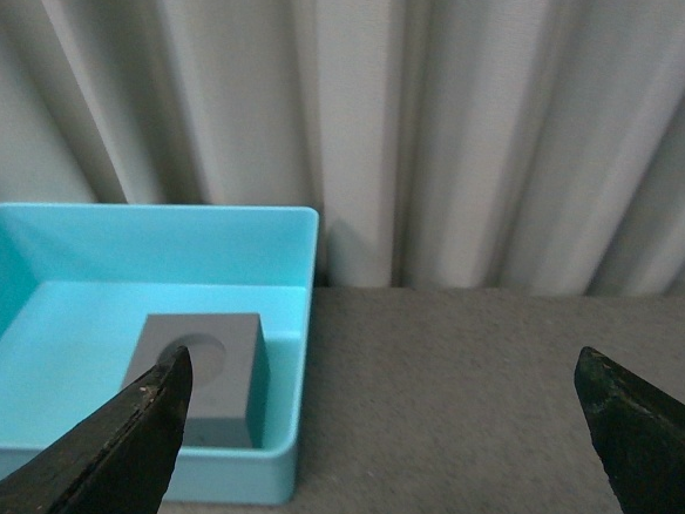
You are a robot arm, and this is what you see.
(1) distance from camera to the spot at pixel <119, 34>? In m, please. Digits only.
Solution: 0.370
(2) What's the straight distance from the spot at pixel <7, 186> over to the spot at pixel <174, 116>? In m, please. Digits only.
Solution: 0.175
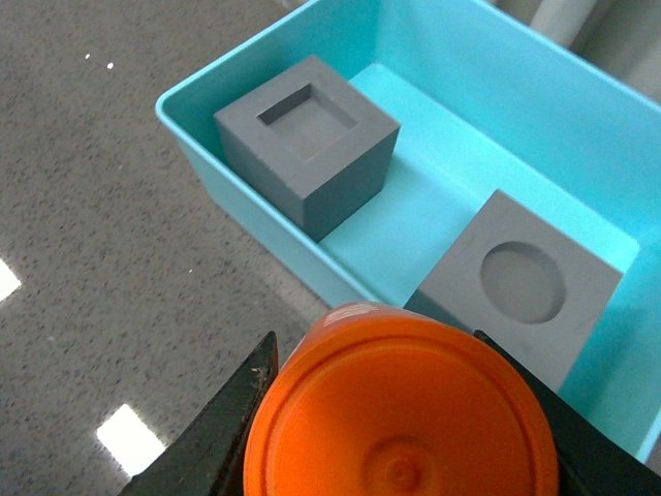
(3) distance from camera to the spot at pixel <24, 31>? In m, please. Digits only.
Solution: 0.410
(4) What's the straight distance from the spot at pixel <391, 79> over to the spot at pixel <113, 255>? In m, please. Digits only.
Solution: 0.302
